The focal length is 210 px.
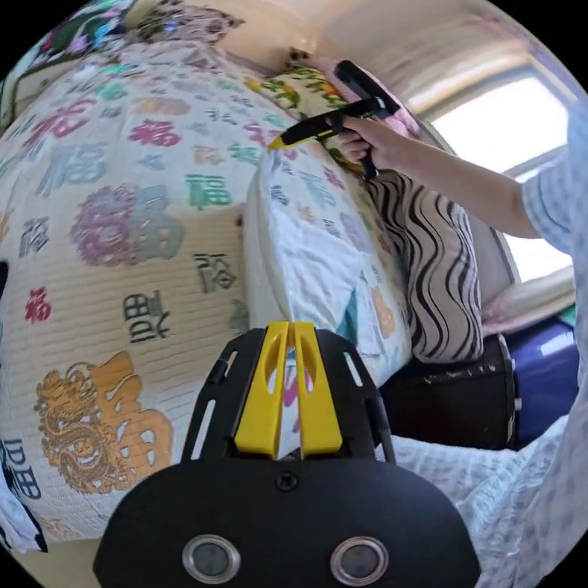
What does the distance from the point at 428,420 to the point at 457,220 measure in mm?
929

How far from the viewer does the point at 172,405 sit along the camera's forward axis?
245mm

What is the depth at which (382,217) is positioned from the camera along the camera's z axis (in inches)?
45.22

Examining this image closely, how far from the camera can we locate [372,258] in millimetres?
823

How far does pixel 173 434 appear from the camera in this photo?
227mm

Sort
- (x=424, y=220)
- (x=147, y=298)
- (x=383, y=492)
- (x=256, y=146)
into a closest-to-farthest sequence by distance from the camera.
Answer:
(x=383, y=492), (x=147, y=298), (x=256, y=146), (x=424, y=220)

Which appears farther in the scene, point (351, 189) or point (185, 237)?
point (351, 189)

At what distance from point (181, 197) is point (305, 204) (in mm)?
382

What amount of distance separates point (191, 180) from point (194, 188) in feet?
0.085

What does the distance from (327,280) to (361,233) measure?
40.9cm

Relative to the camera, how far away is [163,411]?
234mm

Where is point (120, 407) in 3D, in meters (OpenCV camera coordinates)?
(-0.241, 0.148, 0.199)

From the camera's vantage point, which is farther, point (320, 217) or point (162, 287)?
point (320, 217)

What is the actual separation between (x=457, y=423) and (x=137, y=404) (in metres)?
1.014

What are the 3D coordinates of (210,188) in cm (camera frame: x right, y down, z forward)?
(-18.8, -24.4, 42.7)

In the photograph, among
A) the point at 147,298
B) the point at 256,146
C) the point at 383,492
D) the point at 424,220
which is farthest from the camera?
the point at 424,220

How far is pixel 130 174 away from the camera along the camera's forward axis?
0.316 meters

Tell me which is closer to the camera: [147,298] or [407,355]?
[147,298]

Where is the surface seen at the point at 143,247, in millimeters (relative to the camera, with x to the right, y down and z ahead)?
(-251, -83, 295)

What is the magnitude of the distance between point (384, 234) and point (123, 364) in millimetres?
1215

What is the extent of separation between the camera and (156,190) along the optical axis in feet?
1.121

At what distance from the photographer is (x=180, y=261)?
33.0cm

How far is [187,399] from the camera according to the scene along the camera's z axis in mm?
262
